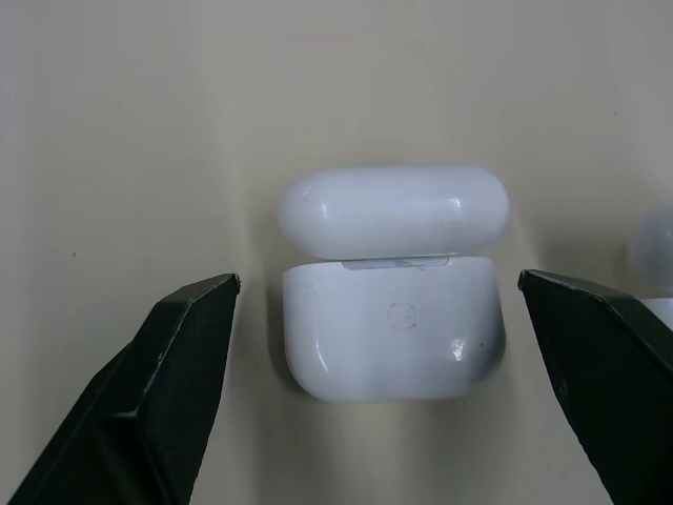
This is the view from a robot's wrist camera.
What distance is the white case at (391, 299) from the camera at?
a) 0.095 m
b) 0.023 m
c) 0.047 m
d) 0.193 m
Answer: a
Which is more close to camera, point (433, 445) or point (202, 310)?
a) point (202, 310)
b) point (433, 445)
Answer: a
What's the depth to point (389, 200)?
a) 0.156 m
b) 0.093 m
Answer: b
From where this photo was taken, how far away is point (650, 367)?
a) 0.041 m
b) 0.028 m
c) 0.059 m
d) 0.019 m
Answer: c
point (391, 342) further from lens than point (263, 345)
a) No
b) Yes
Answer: a
